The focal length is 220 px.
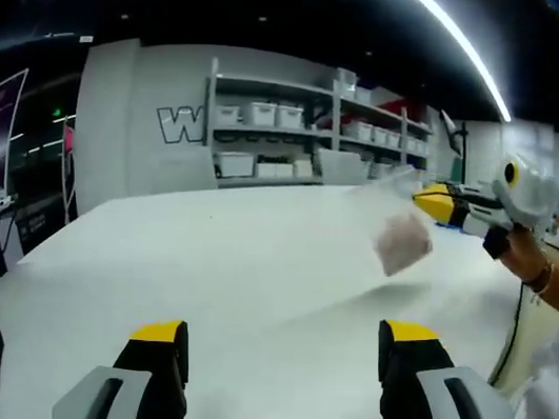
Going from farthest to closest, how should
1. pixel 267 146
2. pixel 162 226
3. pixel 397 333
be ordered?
1. pixel 267 146
2. pixel 162 226
3. pixel 397 333

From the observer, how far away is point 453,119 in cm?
449.4

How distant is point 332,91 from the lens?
322.7 cm

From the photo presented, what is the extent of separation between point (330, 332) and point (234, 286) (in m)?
0.131

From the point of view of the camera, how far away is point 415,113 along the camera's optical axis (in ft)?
15.065

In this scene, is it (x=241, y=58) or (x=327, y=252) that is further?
(x=241, y=58)

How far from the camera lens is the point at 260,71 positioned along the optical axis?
10.677ft

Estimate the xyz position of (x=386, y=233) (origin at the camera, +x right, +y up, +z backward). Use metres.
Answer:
(0.119, -0.025, -0.227)

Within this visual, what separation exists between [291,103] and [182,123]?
1788 mm

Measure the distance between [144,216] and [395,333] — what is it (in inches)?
27.94

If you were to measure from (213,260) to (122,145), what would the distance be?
129.36 inches

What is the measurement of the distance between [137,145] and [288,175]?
2.455 m

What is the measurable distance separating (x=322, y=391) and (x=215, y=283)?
0.622 ft

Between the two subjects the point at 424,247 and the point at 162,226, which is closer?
the point at 424,247

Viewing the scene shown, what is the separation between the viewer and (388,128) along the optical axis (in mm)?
4343

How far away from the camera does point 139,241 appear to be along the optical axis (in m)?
0.394

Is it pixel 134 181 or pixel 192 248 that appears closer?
pixel 192 248

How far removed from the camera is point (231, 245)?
39.9cm

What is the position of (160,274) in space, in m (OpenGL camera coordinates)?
(-0.169, -0.089, -0.274)

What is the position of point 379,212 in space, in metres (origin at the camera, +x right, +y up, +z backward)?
(0.111, -0.002, -0.230)

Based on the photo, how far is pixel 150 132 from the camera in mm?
2827

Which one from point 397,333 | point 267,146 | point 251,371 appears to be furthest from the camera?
point 267,146

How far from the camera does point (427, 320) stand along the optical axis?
17.9 centimetres
